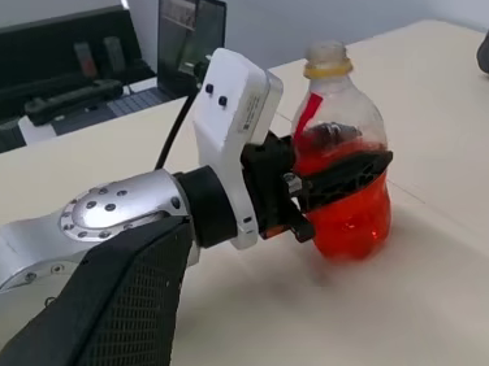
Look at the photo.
- pos of the bottle relative to cam, x right, y down, z forward, in metres
= (0.013, -0.037, 0.309)
